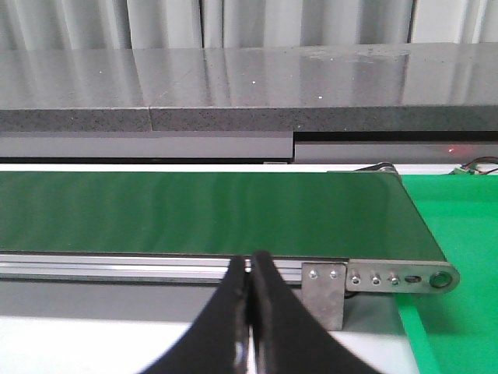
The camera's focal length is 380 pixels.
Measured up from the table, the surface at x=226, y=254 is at 0.070m.
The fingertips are 0.178m off the table.
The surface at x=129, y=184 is 0.071m above the table.
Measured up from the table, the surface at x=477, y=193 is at 0.016m.
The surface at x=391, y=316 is 0.000m above the table.
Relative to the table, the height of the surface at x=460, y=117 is 0.079m.
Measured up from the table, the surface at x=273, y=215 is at 0.070m.
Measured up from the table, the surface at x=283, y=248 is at 0.070m.
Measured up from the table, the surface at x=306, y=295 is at 0.037m.
